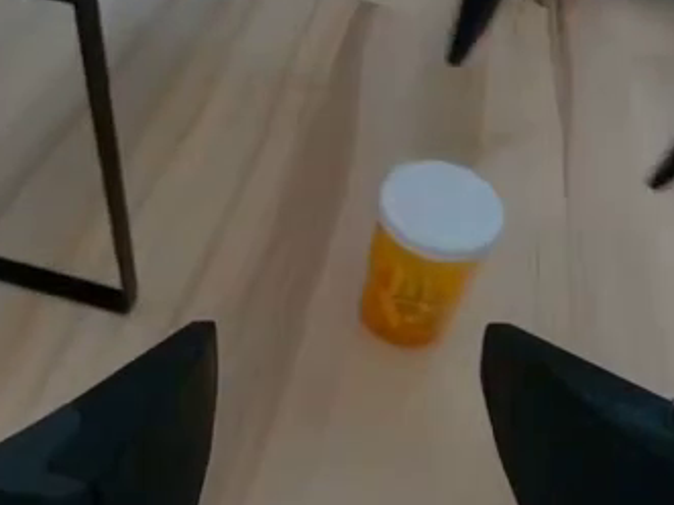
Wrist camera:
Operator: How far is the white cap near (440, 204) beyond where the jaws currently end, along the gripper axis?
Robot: 13.1 cm
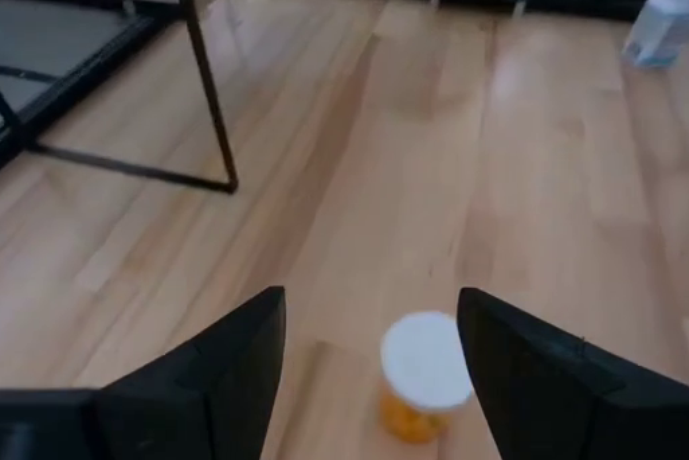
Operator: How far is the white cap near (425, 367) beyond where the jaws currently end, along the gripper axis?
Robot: 5.9 cm
